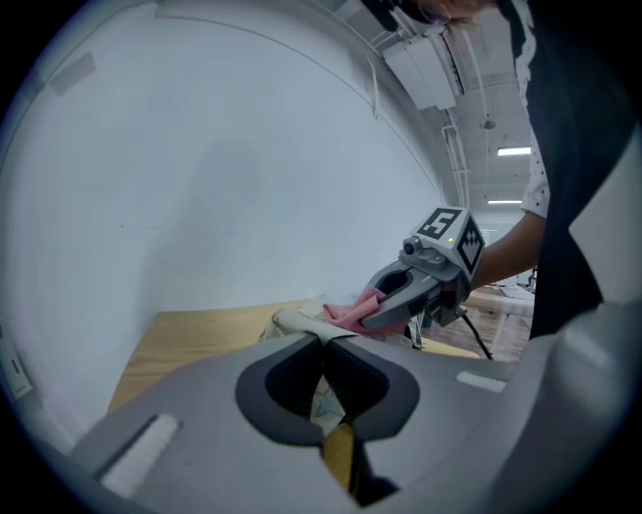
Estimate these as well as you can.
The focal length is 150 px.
### For this photo, is the point at (328, 268) or the white wall at (200, 180) closer to the camera? Use a full sentence.
Out of the point at (328, 268) and the white wall at (200, 180), closest to the camera is the white wall at (200, 180).

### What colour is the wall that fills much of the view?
White

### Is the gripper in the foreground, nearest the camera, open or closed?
The gripper's jaws are partly open, with a gap between them.

### Which is the more distant of the point at (435, 306) and the point at (223, 300)? Use a full sentence.
Of the point at (435, 306) and the point at (223, 300), the more remote from the camera is the point at (223, 300).

### Which object has the greater depth, the point at (298, 240) or the pink cloth at (357, 309)? Use a full sentence.
Comparing the pink cloth at (357, 309) and the point at (298, 240), the more distant object is the point at (298, 240).

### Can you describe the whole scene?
A fisheye view looks past a grey gripper with black-edged jaws towards a tan surface beside a white wall. On the right, a person in a dark garment over a dotted sleeve works a second grey gripper, topped with a block of black-and-white markers, at a small pile of pink and pale cloth. Behind them is a room with ceiling lights and exposed pipes.

### When you look at this photo, can you tell me which of the two, the point at (286, 301) or the point at (348, 354), is positioned farther away from the camera that took it? Use a full sentence.
Of the point at (286, 301) and the point at (348, 354), the one with the larger depth is the point at (286, 301).

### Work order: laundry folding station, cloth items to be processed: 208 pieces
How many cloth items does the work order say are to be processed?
208 pieces

